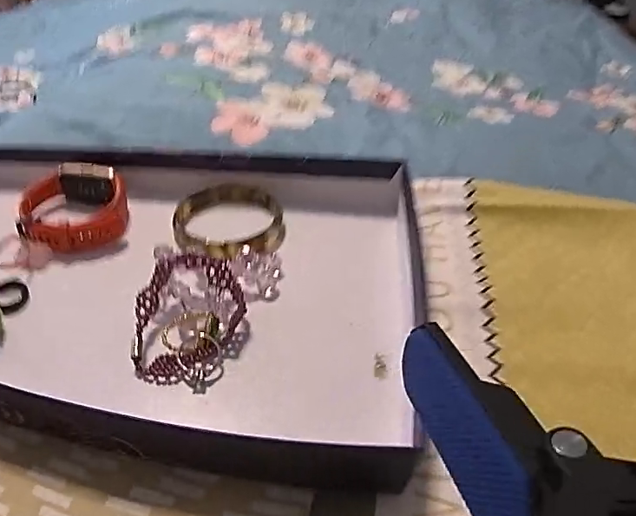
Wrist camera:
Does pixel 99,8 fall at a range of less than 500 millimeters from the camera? no
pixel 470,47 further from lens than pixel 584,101 yes
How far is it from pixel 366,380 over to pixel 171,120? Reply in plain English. The estimated distance from pixel 171,120 to pixel 366,380 is 405 millimeters.
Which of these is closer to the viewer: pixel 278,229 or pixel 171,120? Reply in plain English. Between pixel 278,229 and pixel 171,120, the one more in the foreground is pixel 278,229.
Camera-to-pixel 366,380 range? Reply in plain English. Seen from the camera, pixel 366,380 lies at a depth of 219 millimeters.
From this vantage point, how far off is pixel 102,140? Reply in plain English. The distance between the lens and pixel 102,140 is 512 millimeters.
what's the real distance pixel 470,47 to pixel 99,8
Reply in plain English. As the crow flies, pixel 470,47 to pixel 99,8 is 808 millimeters.
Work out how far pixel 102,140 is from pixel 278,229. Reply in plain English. Pixel 278,229 lies at a distance from pixel 102,140 of about 319 millimeters.
